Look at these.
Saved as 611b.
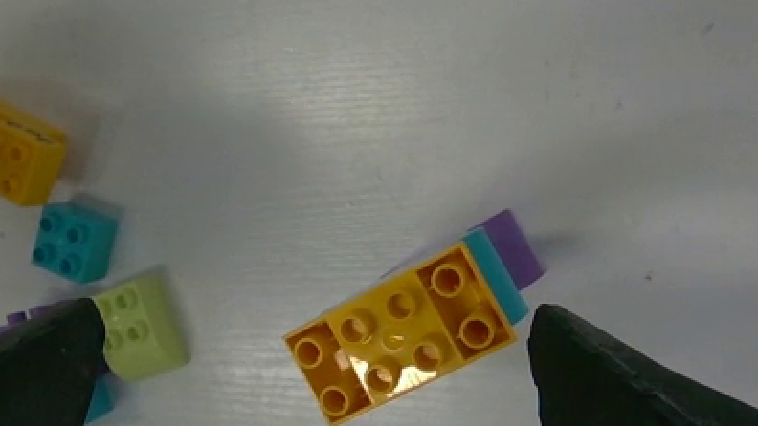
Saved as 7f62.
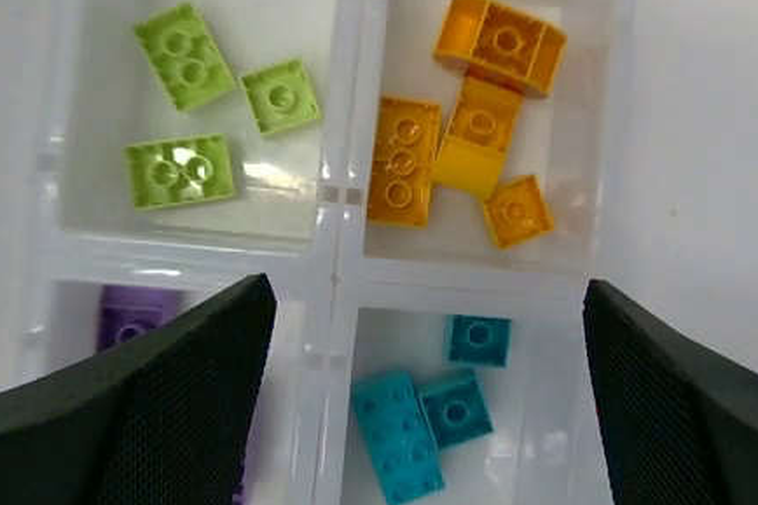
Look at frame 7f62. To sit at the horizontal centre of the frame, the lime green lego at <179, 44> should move right.
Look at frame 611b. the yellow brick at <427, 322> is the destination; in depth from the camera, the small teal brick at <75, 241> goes closer
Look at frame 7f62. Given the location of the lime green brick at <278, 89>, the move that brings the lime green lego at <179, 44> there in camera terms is 0.047 m right, 0.021 m down and 0.009 m forward.
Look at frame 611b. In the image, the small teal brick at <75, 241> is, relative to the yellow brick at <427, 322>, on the left.
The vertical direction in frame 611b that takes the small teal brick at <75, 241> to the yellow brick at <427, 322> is down.
